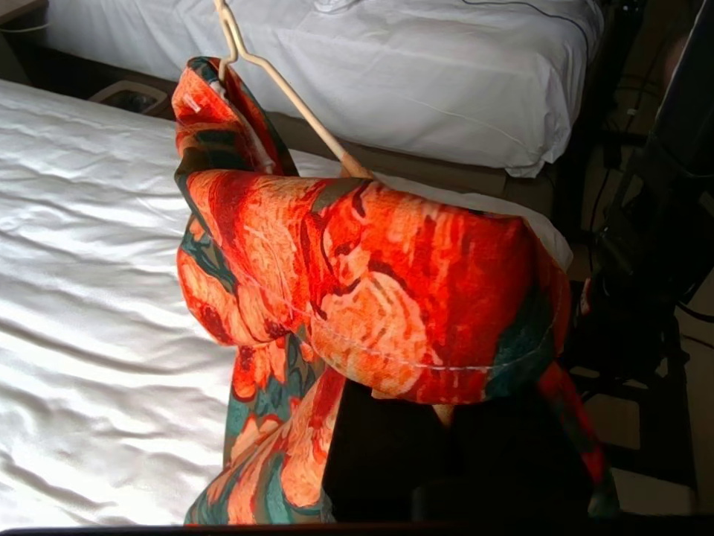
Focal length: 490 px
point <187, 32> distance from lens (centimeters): 130.7
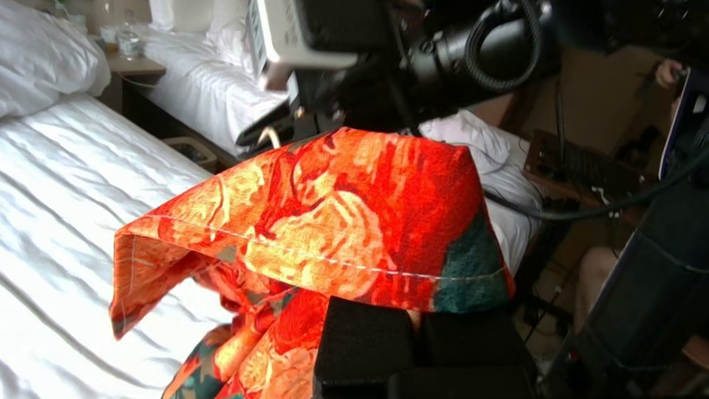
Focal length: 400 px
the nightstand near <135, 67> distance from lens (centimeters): 157.1
